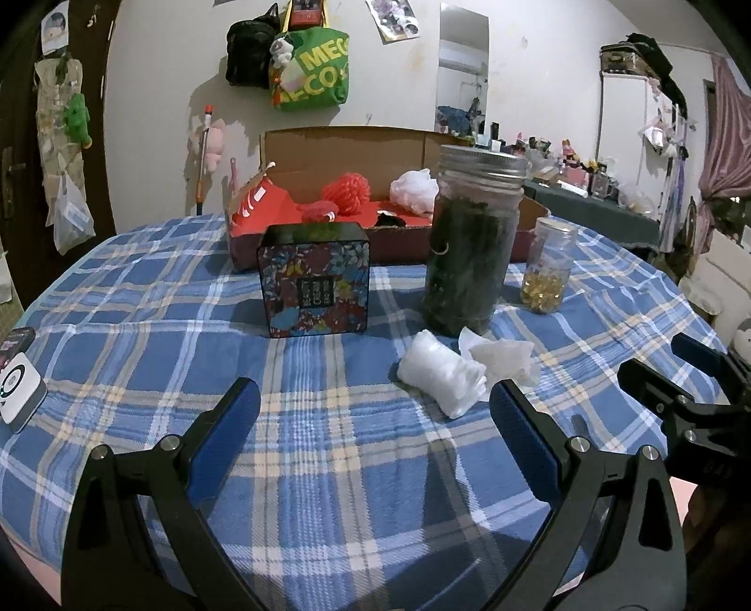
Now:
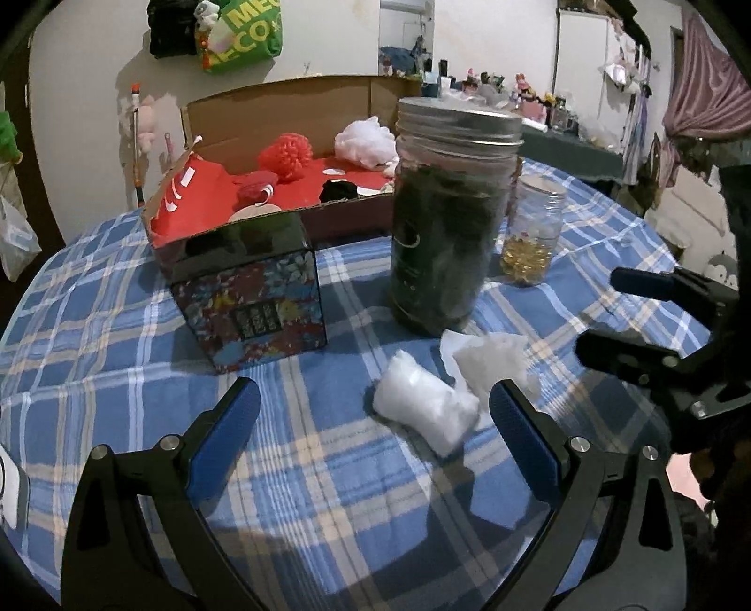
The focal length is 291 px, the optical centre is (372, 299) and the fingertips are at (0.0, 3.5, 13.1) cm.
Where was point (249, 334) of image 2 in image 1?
[306, 303]
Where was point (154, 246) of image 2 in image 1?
[231, 235]
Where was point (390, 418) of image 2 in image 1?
[411, 384]
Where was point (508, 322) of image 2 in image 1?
[520, 335]
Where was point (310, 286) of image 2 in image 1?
[363, 272]
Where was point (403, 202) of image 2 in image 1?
[439, 223]
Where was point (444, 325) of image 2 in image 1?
[464, 326]
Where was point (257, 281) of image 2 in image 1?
[324, 258]
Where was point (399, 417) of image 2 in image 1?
[418, 382]
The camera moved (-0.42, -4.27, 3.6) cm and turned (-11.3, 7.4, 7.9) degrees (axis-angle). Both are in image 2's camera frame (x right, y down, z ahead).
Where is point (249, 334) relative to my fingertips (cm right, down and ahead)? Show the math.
In image 1: (306, 303)
Lens distortion: small
With the camera's turn undone = (306, 303) rotated by (11.3, -7.4, -7.9) degrees = (261, 256)
Disparity in y = 256 - 334 = -78 px
Pixels from centre = 256 - 299 = -43 px
Depth = (focal length · move down - pixels from centre · move ahead) / disparity = (291 · (-4.27) - (-43) · 3.6) / (-78) = (-1242.57 - (-154.8)) / (-78) = -1087.77 / (-78) = 13.9 cm
Right of the camera ≈ -6.3 cm
Down from the camera ≈ 1.8 cm
From the fingertips = (right, down, depth) - fingertips = (-6.3, 1.8, 13.9) - (0.0, 3.5, 13.1) = (-6.3, -1.7, 0.8) cm
Would the fingertips close on that exact spot? no
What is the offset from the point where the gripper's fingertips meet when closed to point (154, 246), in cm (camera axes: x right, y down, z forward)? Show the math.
In image 1: (231, 235)
Lens distortion: too large to triangulate
Estimated depth ≈ 17.2 cm
Right of the camera ≈ -16.6 cm
Down from the camera ≈ -4.1 cm
From the fingertips = (right, down, depth) - fingertips = (-16.6, -4.1, 17.2) - (0.0, 3.5, 13.1) = (-16.6, -7.6, 4.1) cm
Would the fingertips close on that exact spot? no
